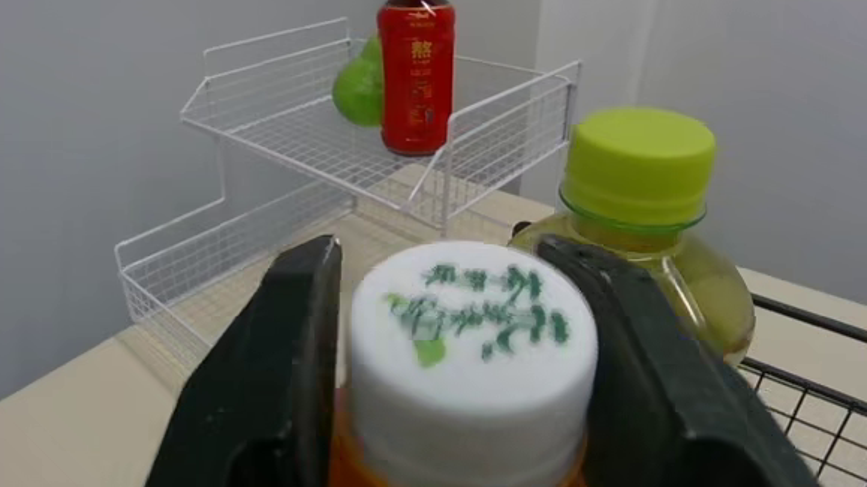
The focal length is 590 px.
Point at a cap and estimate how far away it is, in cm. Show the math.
Pixel: (472, 352)
Endpoints: (349, 370), (592, 383)
Size in the image = √((592 - 349)² + (383 - 370)²) = 243 px
Physical size ≈ 2.7 cm
Distance = focal length · physical size / size in the image = 590 · 2.7 / 243 = 6.6 cm
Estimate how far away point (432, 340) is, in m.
0.068
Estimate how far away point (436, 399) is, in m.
0.061
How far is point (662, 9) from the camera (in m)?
0.828
